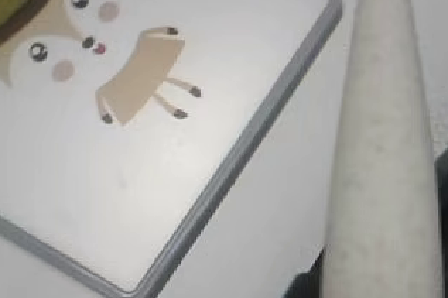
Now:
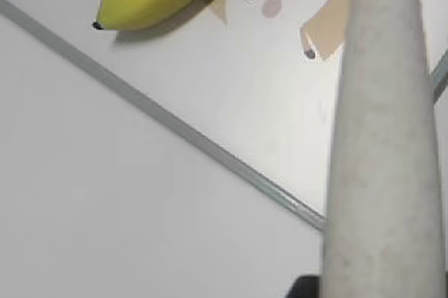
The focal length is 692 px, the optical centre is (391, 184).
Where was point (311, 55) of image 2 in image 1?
[108, 120]
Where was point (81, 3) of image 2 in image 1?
out of view
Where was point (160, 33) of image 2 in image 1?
out of view
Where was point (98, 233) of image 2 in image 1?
out of view
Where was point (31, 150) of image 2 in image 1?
out of view
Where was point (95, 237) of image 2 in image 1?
out of view
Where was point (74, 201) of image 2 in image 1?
out of view
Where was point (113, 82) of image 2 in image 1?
out of view
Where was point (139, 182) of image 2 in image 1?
out of view
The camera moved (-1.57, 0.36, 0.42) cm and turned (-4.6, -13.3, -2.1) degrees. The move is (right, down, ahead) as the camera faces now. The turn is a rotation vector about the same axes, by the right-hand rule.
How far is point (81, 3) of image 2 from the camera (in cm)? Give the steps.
In image 1: out of view, so can't triangulate
Estimated depth ≈ 41.7 cm
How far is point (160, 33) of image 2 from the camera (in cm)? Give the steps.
In image 1: out of view, so can't triangulate
Estimated depth ≈ 41.1 cm
